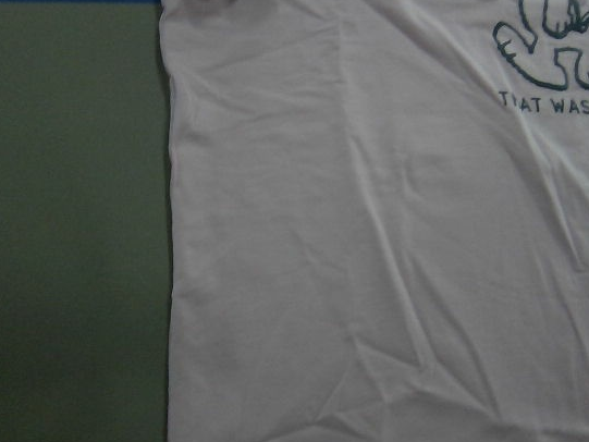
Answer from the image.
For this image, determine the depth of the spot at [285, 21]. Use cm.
29 cm

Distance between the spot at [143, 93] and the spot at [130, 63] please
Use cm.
2 cm

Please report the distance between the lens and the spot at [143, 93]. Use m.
0.26 m

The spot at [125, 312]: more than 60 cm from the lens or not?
Nope

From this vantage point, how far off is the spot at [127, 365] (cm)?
24 cm

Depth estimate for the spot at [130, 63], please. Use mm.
264 mm

